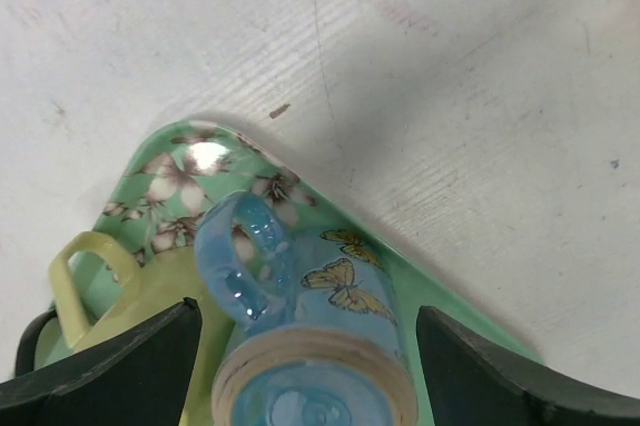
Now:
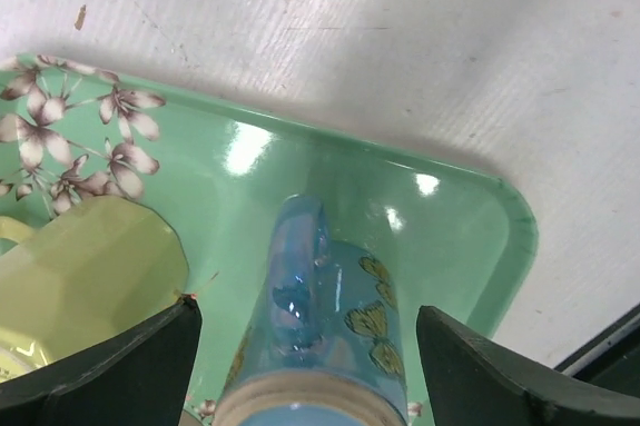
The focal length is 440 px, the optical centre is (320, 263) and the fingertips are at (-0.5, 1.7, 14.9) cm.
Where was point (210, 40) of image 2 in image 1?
[379, 177]
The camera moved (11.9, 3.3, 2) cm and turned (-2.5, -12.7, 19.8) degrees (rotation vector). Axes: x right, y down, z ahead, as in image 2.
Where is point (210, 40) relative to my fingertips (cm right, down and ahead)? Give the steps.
Match in image 1: (379, 177)
Lens distortion: small
With the camera's turn undone = (379, 177) rotated by (2.5, 12.7, -19.8) degrees = (443, 119)
Parallax in x = 443 - 210 = 233 px
Pixels from centre = 443 - 320 = 123 px
Depth = (focal length * move right - pixels from centre * move ahead) / parallax = (440 * 11.9 - 123 * 2) / 233 = (5236 - 246) / 233 = 4990 / 233 = 21.4 cm
Right of the camera: about -5.4 cm
Down from the camera: about -11.0 cm
Offset = (right, down, depth) - fingertips = (-5.4, -11.0, 21.4) - (-0.5, 1.7, 14.9) = (-4.9, -12.7, 6.5) cm
Would the fingertips close on that exact spot? no
